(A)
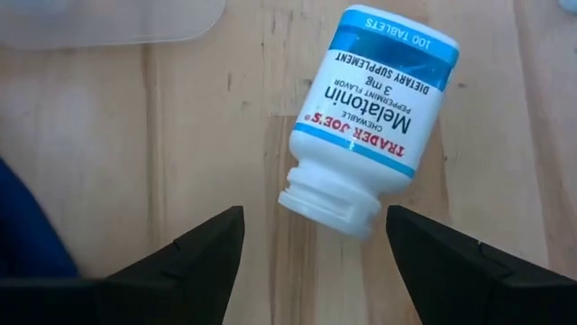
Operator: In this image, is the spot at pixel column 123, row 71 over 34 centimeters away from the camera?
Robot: no
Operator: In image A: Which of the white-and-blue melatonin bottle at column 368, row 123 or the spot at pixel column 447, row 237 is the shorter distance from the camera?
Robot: spot at pixel column 447, row 237
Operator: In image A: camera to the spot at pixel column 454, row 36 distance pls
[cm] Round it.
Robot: 14
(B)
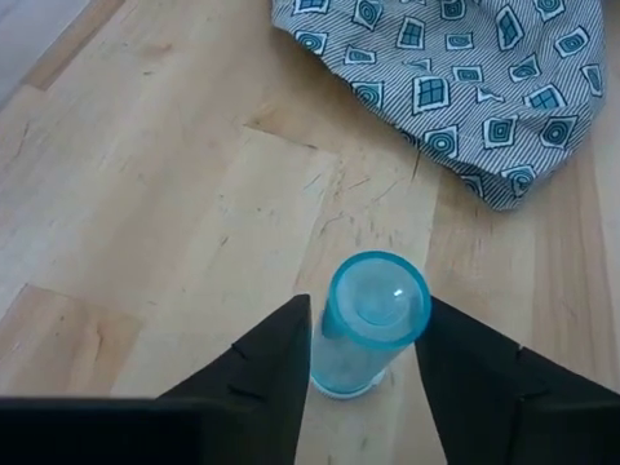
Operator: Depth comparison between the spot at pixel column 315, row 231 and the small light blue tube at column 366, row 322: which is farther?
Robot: spot at pixel column 315, row 231
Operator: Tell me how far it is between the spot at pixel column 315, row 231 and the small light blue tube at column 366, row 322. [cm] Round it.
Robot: 8
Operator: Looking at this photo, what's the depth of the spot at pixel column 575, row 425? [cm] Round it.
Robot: 5
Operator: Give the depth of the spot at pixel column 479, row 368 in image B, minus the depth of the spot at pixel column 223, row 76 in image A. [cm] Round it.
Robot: -8
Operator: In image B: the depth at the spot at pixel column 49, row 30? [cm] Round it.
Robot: 20
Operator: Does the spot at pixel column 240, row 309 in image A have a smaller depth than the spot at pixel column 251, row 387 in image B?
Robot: no
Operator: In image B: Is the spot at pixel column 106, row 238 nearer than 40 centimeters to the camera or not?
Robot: yes
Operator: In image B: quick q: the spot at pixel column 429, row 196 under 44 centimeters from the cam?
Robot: yes
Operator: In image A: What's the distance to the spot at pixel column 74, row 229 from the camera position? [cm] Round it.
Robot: 14
